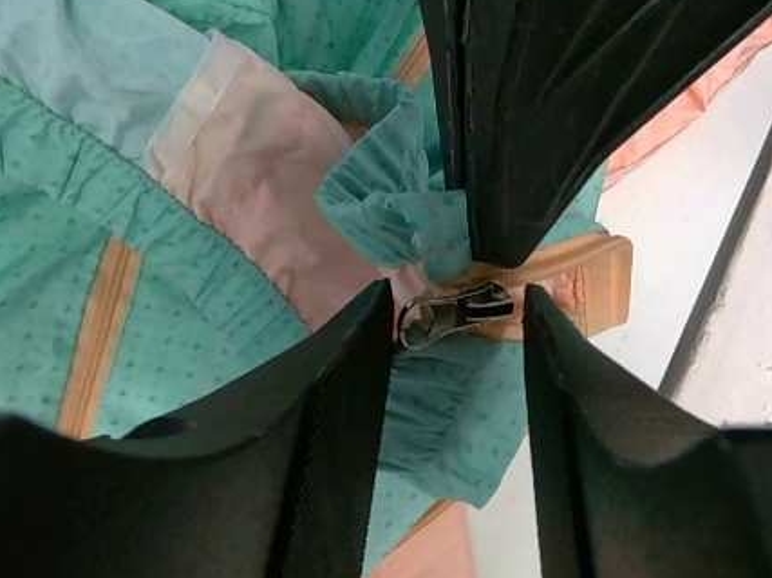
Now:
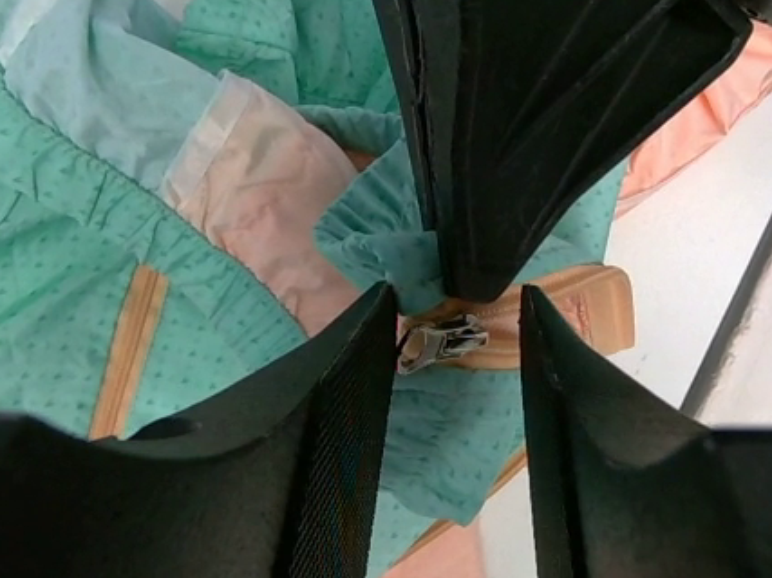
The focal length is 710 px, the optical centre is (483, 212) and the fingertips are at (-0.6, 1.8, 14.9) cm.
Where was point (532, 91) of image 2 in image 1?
[575, 35]
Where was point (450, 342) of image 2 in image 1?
[471, 310]
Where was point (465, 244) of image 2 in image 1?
[498, 203]
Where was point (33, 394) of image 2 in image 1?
out of view
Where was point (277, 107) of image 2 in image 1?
[269, 70]
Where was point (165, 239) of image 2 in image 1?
[147, 214]
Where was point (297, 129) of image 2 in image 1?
[291, 93]
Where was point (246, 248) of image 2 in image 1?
[236, 224]
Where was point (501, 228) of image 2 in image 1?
[533, 186]
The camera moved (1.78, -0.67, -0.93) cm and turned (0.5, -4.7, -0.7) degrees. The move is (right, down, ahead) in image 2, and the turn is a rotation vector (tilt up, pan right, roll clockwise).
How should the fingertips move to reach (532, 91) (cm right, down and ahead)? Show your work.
Same point in image 1: (575, 35)
Lens distortion: small
With the camera's turn undone = (575, 35) rotated by (-0.5, 4.7, 0.7) degrees = (637, 41)
Parallax in x = 637 - 532 = 105 px
Pixels from centre = 637 - 483 = 154 px
Depth = (focal length * move right - pixels from centre * move ahead) / parallax = (710 * 1.78 - 154 * (-0.93)) / 105 = (1263.8 - (-143.22)) / 105 = 1407.02 / 105 = 13.4 cm
Right of the camera = (x - centre x) * depth / focal length = (532 - 483) * 13.4 / 710 = 0.9 cm
Down from the camera = (y - centre y) * depth / focal length = (91 - 212) * 13.4 / 710 = -2.3 cm
From the fingertips = (right, down, depth) - fingertips = (0.9, -2.3, 13.4) - (-0.6, 1.8, 14.9) = (1.5, -4.1, -1.5) cm
If I closed now, would that point be between the fingertips? no
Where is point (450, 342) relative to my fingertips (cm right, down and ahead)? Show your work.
Same point in image 1: (471, 310)
Lens distortion: small
With the camera's turn undone = (471, 310) rotated by (-0.5, 4.7, 0.7) degrees = (528, 317)
Parallax in x = 528 - 450 = 78 px
Pixels from centre = 528 - 483 = 45 px
Depth = (focal length * move right - pixels from centre * move ahead) / parallax = (710 * 1.78 - 45 * (-0.93)) / 78 = (1263.8 - (-41.85)) / 78 = 1305.65 / 78 = 16.7 cm
Right of the camera = (x - centre x) * depth / focal length = (450 - 483) * 16.7 / 710 = -0.8 cm
Down from the camera = (y - centre y) * depth / focal length = (342 - 212) * 16.7 / 710 = 3.1 cm
From the fingertips = (right, down, depth) - fingertips = (-0.8, 3.1, 16.7) - (-0.6, 1.8, 14.9) = (-0.2, 1.3, 1.8) cm
If I closed now, would that point be between the fingertips? no
